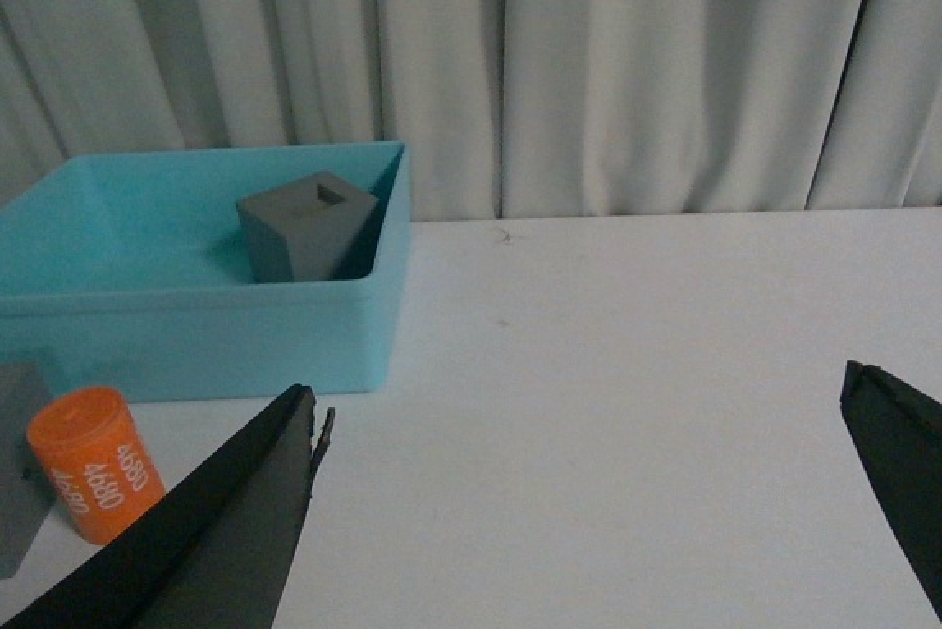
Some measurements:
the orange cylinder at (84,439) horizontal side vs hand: left
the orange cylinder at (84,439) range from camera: 13.8 inches
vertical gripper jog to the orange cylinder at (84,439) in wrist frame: down by 7.8 inches
